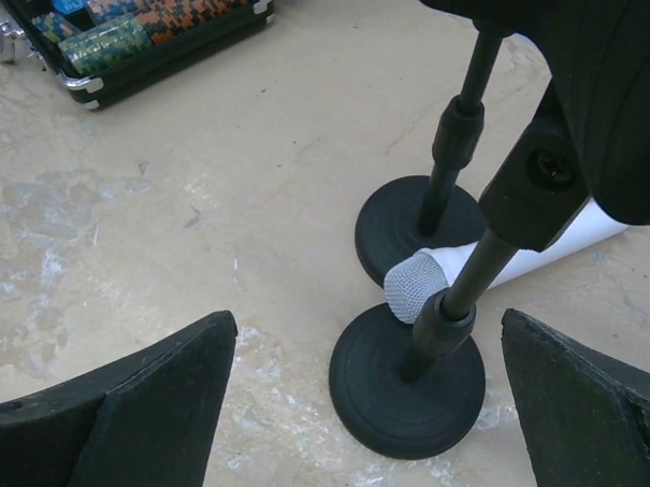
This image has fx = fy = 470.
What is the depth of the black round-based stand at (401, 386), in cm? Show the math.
Actual size ≈ 10.7 cm
Endpoints: (331, 358), (477, 417)
Apparent size = √((477 - 331)² + (417 - 358)²) = 157 px
Depth = focal length · actual size / apparent size = 470 · 10.7 / 157 = 32.0 cm
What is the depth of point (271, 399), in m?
0.321
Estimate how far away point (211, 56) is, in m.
0.453
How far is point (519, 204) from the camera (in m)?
0.111
